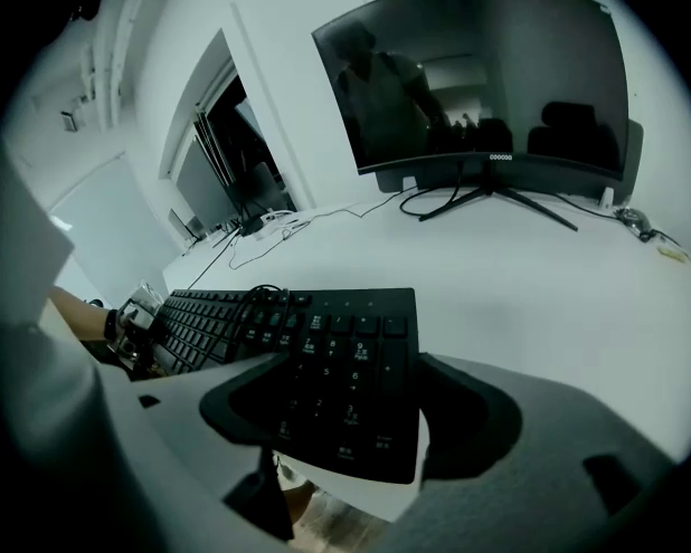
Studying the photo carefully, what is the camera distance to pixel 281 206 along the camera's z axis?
2.327 ft

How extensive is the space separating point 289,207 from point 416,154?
2.033ft

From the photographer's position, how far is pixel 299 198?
72.6 centimetres

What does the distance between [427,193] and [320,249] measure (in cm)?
33.2

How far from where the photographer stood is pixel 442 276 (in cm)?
20.4

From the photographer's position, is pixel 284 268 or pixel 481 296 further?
pixel 284 268

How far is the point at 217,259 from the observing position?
62.7 centimetres

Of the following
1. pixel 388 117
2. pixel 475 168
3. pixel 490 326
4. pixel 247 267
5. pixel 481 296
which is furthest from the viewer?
pixel 247 267

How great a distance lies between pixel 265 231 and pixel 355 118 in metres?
0.477

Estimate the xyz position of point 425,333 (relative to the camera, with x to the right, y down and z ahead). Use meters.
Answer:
(0.083, 0.060, 0.162)

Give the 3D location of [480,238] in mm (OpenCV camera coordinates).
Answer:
(219, -61, 225)

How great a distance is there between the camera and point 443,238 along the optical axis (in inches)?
10.13

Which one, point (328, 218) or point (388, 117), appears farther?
point (328, 218)

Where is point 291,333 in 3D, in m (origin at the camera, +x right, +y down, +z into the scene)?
(-0.042, 0.044, 0.124)

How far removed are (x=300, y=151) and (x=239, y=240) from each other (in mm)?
475

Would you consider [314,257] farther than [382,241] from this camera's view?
Yes

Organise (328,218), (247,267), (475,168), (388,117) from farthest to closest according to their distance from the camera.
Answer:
(328,218) → (247,267) → (475,168) → (388,117)

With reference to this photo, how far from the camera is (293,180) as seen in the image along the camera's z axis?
671 mm

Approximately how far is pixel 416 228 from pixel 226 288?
0.478 metres

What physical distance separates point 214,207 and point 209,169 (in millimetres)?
239

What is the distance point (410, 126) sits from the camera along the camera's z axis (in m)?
0.243

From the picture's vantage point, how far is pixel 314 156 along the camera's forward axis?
1.873 feet

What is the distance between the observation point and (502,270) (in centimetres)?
17.0
